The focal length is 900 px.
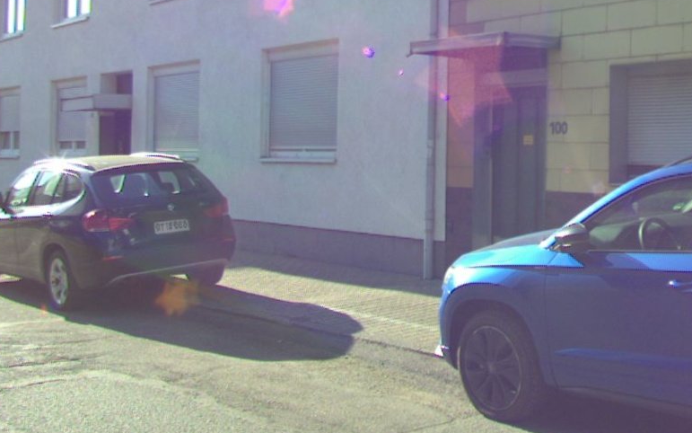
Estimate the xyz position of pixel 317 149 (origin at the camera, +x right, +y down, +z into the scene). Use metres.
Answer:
(-0.36, -0.92, 12.75)

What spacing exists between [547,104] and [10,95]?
662 inches

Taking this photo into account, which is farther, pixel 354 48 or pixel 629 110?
pixel 354 48

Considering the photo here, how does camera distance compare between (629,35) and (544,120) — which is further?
(544,120)

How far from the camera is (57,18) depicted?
20715mm

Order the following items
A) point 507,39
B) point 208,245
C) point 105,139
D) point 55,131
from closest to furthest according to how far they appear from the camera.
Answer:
point 507,39, point 208,245, point 105,139, point 55,131

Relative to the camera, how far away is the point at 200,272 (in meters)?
10.2

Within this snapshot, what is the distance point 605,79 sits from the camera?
27.9ft

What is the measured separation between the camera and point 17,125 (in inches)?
875

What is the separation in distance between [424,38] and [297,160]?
10.3 feet

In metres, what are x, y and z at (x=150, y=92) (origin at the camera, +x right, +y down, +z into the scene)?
(-3.38, -2.20, 16.81)

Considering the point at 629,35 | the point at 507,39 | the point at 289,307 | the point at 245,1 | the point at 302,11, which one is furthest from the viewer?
the point at 245,1

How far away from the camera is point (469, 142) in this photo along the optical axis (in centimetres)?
1013

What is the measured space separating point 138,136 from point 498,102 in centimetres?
905

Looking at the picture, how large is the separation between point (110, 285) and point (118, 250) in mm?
362

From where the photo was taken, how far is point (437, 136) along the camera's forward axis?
1055 cm

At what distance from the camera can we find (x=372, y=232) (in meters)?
11.6

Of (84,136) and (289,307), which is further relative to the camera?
(84,136)

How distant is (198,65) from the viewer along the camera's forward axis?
15.3m

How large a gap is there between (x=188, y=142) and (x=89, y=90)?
4.09 m

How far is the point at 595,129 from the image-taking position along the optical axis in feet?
28.3

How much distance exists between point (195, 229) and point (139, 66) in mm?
7873

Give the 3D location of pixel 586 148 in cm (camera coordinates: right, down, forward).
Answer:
(240, -65, 869)
